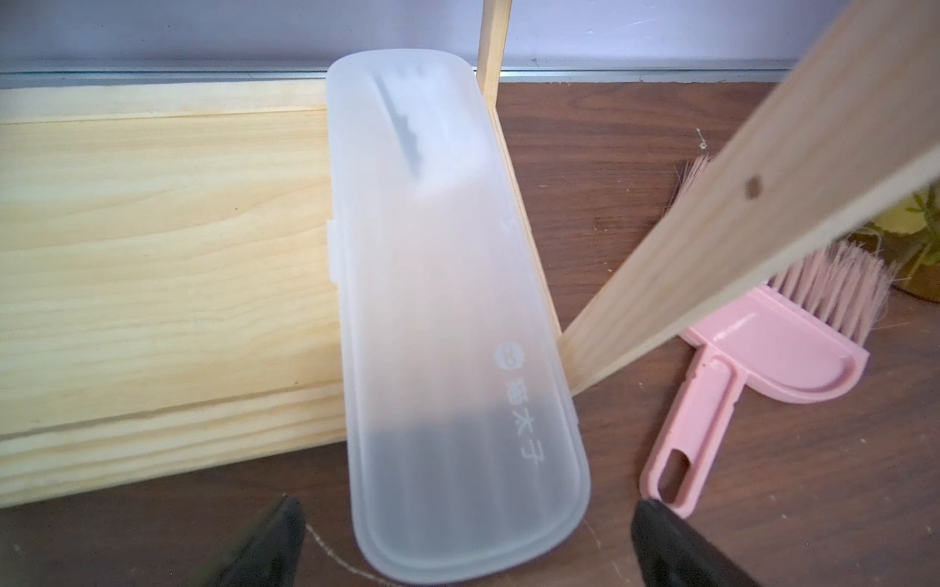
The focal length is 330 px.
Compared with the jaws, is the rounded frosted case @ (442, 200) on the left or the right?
left

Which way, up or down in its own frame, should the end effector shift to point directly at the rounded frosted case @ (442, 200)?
up

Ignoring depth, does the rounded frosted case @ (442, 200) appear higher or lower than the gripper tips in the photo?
higher

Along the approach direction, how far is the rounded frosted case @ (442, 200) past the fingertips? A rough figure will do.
around 0.08 m

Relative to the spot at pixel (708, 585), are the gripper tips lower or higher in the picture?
higher

